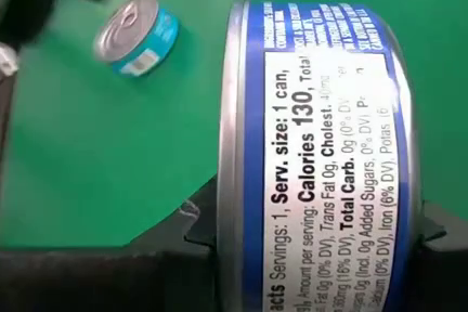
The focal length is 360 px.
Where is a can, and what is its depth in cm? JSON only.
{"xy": [320, 185], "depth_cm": 5.4}
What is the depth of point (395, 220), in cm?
5.4
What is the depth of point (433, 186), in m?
0.181
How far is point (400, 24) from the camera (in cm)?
23.5
